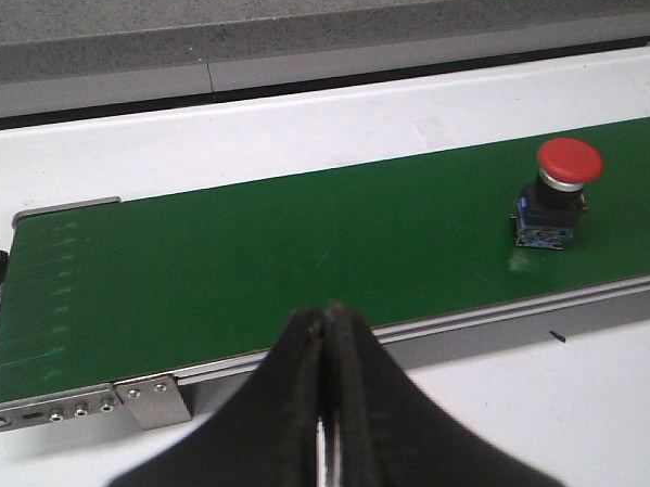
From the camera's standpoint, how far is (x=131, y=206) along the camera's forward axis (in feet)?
1.331

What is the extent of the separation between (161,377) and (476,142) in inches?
15.33

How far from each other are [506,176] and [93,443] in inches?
14.10

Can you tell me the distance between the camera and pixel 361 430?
73mm

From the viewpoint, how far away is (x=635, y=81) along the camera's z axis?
2.009 ft

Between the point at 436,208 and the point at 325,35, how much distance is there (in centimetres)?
25.7

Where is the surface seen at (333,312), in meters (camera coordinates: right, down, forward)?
(0.002, 0.014, 0.108)

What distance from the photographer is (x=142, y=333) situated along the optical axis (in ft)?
1.113

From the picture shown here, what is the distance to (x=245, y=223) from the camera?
0.395 metres

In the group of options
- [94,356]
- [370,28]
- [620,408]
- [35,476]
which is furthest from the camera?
[370,28]

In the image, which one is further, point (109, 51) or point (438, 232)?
point (109, 51)

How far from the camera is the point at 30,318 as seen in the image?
1.137ft

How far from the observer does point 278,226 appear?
0.393 metres

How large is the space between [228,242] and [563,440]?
0.874 ft

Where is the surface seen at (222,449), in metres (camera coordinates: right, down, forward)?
(-0.013, 0.026, 0.068)

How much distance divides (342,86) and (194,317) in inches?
14.57

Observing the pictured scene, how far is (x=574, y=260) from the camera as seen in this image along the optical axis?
1.215 ft

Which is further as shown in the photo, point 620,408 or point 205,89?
point 205,89

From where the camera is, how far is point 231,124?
570mm

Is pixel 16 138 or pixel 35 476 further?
pixel 16 138

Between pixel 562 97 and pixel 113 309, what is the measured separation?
0.515 meters

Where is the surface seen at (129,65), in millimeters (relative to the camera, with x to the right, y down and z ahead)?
(-199, -181, 538)

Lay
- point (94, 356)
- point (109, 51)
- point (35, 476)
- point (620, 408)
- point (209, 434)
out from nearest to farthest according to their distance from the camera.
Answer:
point (209, 434) → point (94, 356) → point (35, 476) → point (620, 408) → point (109, 51)
